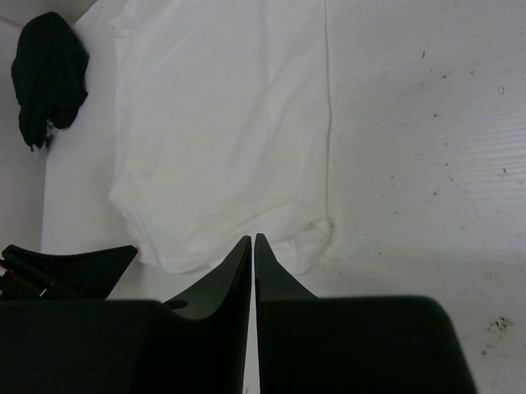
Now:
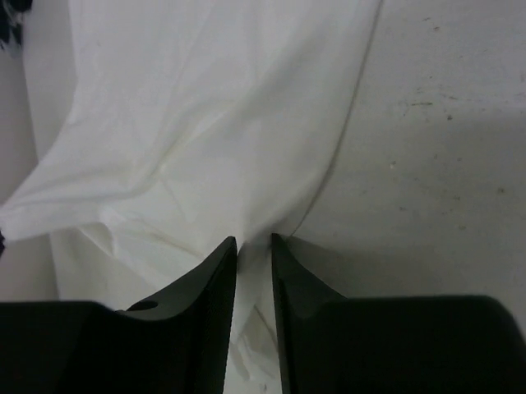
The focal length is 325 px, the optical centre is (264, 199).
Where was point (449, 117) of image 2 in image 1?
[332, 224]
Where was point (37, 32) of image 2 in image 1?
[71, 144]
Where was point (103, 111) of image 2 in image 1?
[134, 207]
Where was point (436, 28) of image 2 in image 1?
[325, 190]
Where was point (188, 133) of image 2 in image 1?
[203, 225]
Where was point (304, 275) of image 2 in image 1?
on the gripper
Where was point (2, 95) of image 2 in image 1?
[18, 185]
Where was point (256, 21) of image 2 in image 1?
[248, 172]
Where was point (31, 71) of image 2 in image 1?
[55, 169]
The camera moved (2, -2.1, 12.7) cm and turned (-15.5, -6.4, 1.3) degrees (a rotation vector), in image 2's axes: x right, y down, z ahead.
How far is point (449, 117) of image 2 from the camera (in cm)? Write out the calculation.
Same point in image 1: (332, 224)
Lens distortion: small
Without the rotation = (332, 224) rotated by (15.5, 6.4, -1.3) degrees = (372, 132)
Parallax in x = 372 - 449 = -77 px
Pixels from centre = 372 - 264 = 108 px
Depth = (focal length * move right - pixels from centre * move ahead) / parallax = (325 * 2 - 108 * 12.7) / (-77) = (650 - 1371.6) / (-77) = -721.6 / (-77) = 9.4 cm
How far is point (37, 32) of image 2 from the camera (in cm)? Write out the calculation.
Same point in image 1: (71, 144)
Lens distortion: small
Without the rotation = (71, 144) rotated by (15.5, 6.4, -1.3) degrees = (102, 57)
Parallax in x = 102 - 37 = 65 px
Pixels from centre = 102 - 264 = -162 px
Depth = (focal length * move right - pixels from centre * move ahead) / parallax = (325 * 2 - (-162) * 12.7) / 65 = (650 - (-2057.4)) / 65 = 2707.4 / 65 = 41.7 cm
